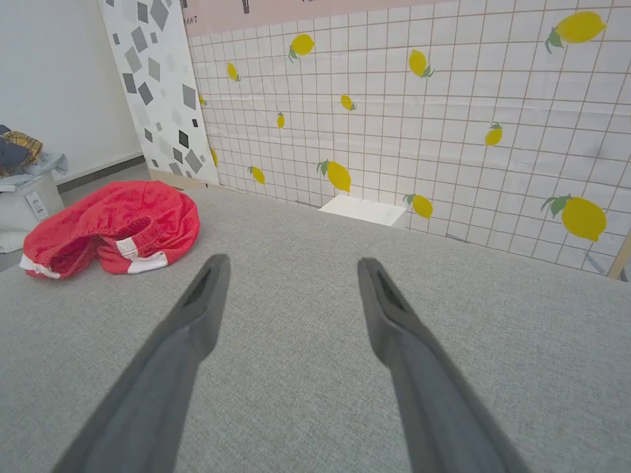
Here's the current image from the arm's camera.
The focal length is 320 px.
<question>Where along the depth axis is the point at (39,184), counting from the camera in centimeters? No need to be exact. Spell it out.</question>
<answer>one hundred thirteen centimetres</answer>
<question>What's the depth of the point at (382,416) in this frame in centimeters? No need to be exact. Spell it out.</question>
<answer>twenty centimetres</answer>
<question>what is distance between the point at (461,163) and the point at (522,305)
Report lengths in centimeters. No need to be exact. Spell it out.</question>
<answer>fifty-nine centimetres</answer>
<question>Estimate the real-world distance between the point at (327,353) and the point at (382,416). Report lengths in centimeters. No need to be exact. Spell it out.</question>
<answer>six centimetres</answer>
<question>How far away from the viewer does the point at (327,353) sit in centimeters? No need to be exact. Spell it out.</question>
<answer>twenty-four centimetres</answer>
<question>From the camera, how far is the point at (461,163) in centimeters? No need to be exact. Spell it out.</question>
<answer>seventy-nine centimetres</answer>
